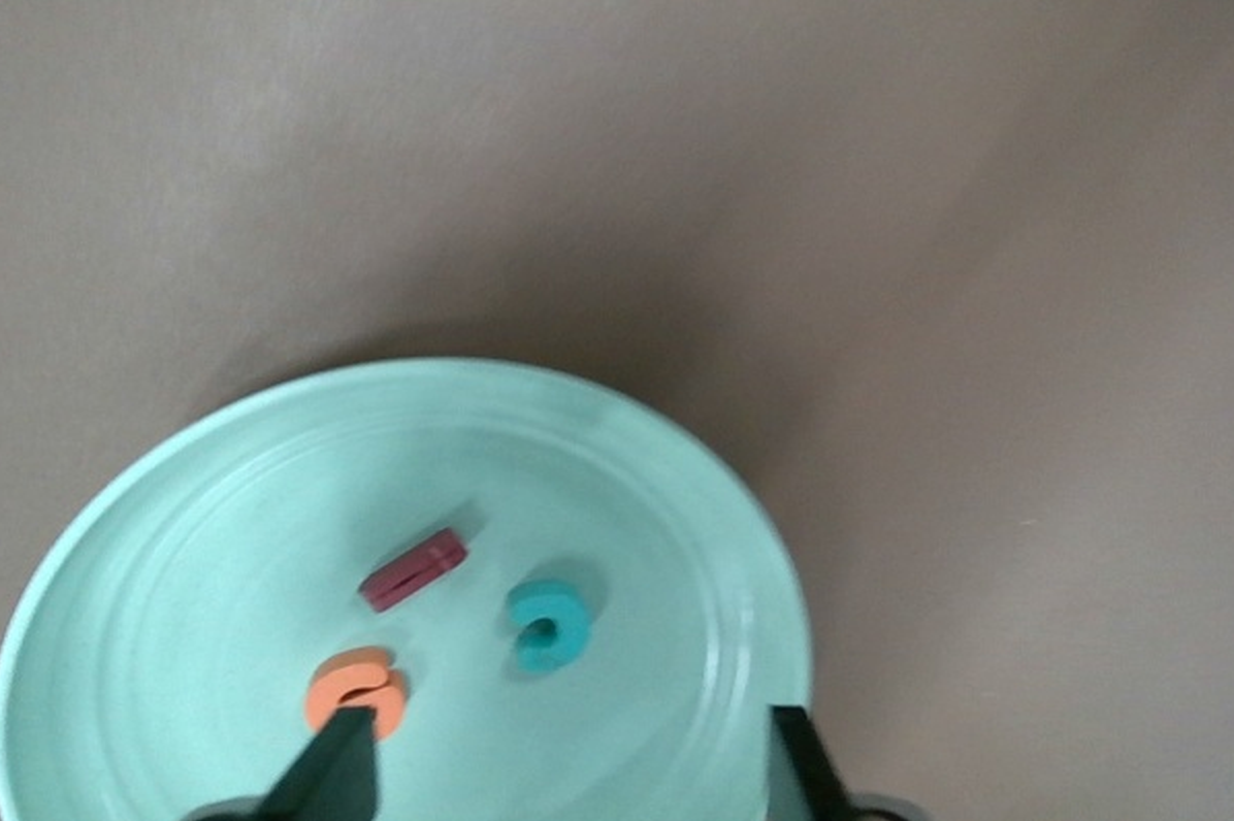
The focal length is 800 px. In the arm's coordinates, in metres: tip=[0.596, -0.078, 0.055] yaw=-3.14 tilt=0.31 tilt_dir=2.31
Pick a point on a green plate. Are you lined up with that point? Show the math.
Green plate: pixel (597, 784)
Where the gripper would land: (544, 613)
Offset right in the picture ≈ 0.013 m
Offset up in the picture ≈ -0.062 m
Picture right, in the arm's axes = (cos(yaw), sin(yaw)) = (cos(-3.14), sin(-3.14)) = (-1.000, -0.002)
Picture up, in the arm's axes = (-sin(yaw), cos(yaw)) = (0.002, -1.000)
Move = offset right × picture right + offset up × picture up = 0.013 × (-1.000, -0.002) + (-0.062) × (0.002, -1.000) = (-0.013, 0.062) m
New position = tip + move = (0.596, -0.078) + (-0.013, 0.062) = (0.583, -0.016) m
Length of the move = √((-0.013)² + 0.062²) = 0.063 m
Lined up (within 0.02 m)? 0.063 ≥ 0.02, so no
